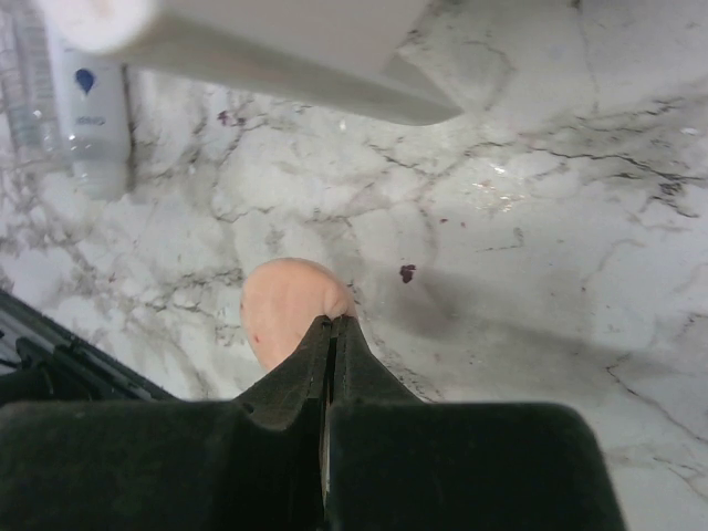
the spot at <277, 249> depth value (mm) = 251
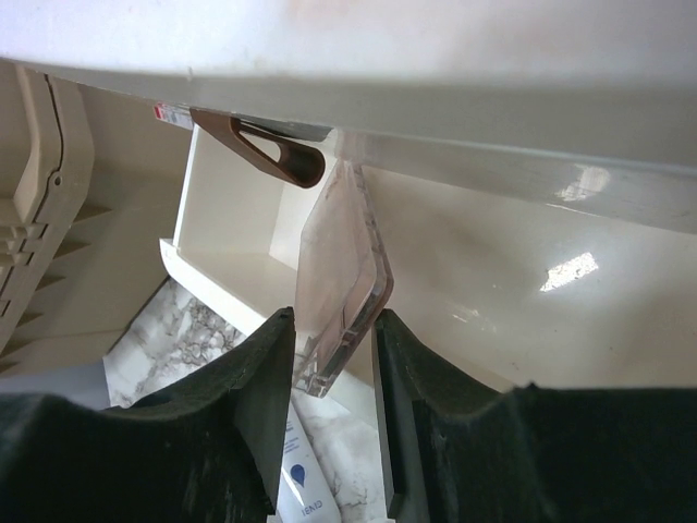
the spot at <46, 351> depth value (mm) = 532
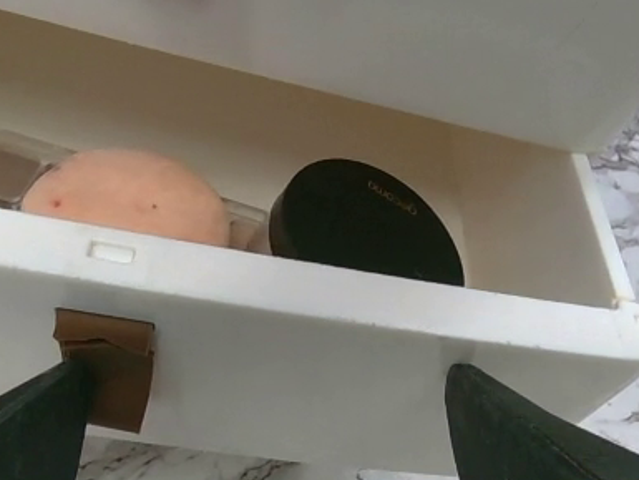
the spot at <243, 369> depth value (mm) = 146
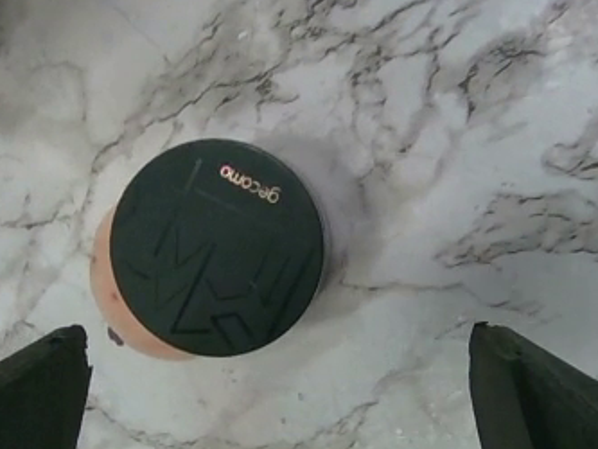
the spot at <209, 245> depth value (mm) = 198
